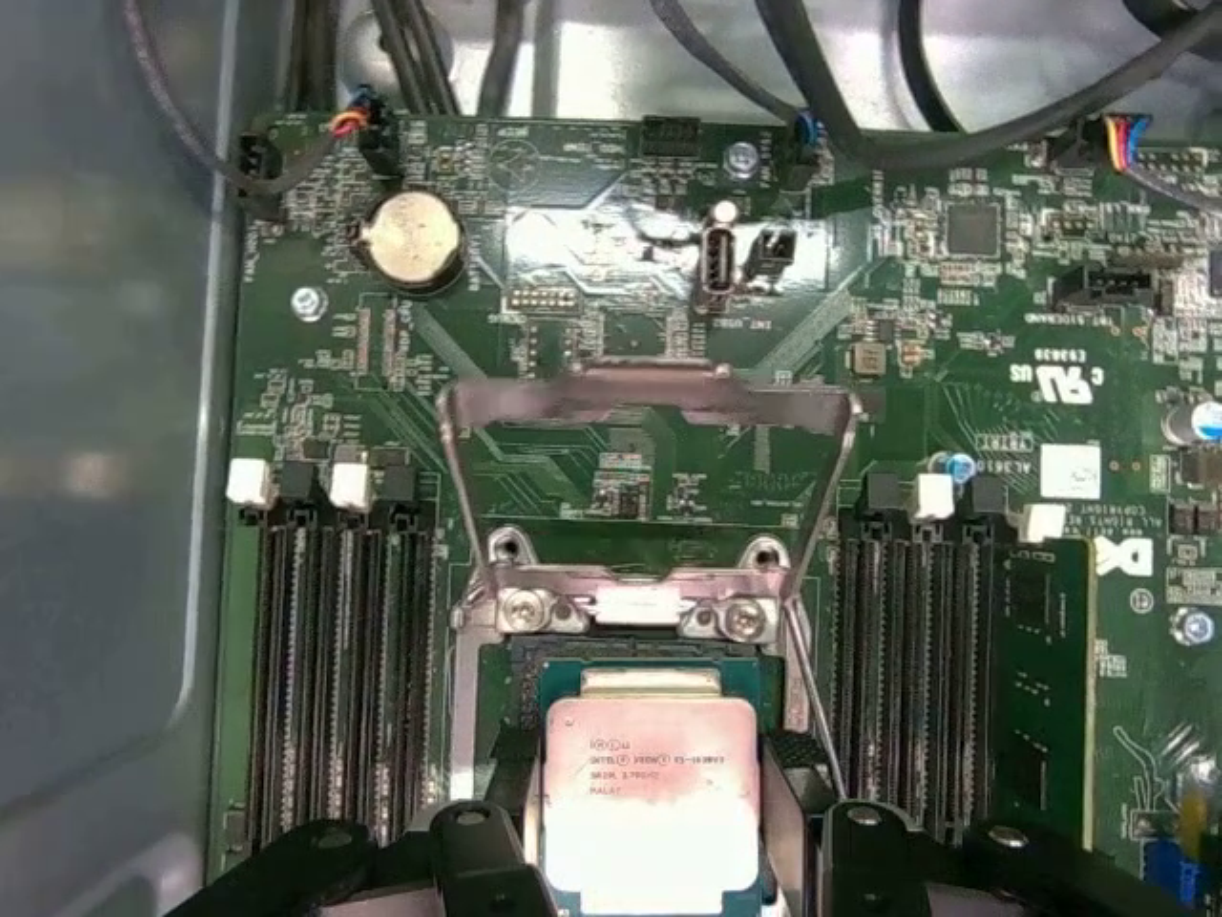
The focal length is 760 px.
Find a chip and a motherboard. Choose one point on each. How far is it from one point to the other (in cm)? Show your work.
Chip: at (974, 224), depth ≈ 16.7 cm
Motherboard: at (631, 358), depth ≈ 16.7 cm
Offset across the image ≈ 8.2 cm
Depth offset = 16.7 − 16.7 = 0.0 cm
Total distance = √(offset across the image² + depth offset²) = √(8.2² + 0.0²) = 8.2 cm
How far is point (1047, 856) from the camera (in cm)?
9.9
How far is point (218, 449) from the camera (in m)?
0.16
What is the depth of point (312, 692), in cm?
16.2
